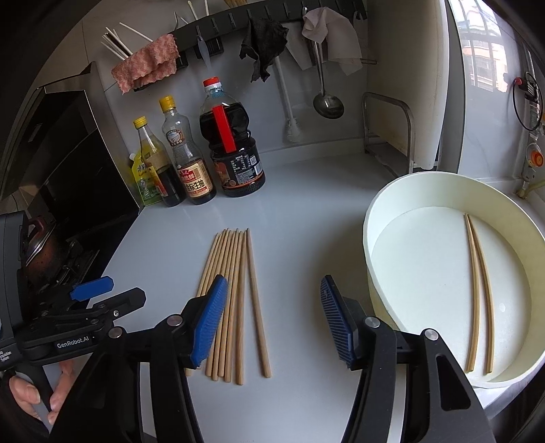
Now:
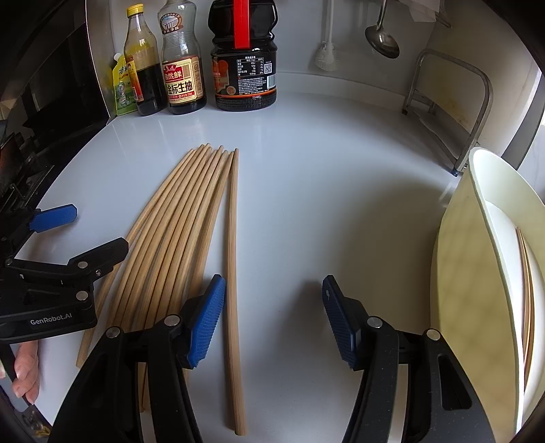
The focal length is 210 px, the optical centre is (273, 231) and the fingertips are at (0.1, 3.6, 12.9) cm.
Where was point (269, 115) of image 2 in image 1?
[263, 194]
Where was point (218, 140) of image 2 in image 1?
[233, 223]
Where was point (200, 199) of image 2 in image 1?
[232, 271]
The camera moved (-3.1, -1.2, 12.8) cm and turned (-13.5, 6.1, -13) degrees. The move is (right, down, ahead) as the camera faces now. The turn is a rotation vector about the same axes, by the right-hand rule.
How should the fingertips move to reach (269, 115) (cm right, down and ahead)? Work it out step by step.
Match in image 1: (263, 194)
Lens distortion: too large to triangulate
Estimated depth ≈ 27.2 cm
Right of the camera ≈ -0.6 cm
Down from the camera ≈ -17.1 cm
From the fingertips = (right, down, depth) − fingertips = (-0.6, -17.1, 27.2) − (0.1, 3.6, 12.9) = (-0.7, -20.7, 14.3) cm
Between the fingers? no
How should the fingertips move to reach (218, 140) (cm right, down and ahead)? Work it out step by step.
Match in image 1: (233, 223)
Lens distortion: too large to triangulate
Estimated depth ≈ 22.8 cm
Right of the camera ≈ -6.7 cm
Down from the camera ≈ -10.9 cm
From the fingertips = (right, down, depth) − fingertips = (-6.7, -10.9, 22.8) − (0.1, 3.6, 12.9) = (-6.8, -14.5, 9.9) cm
Between the fingers? no
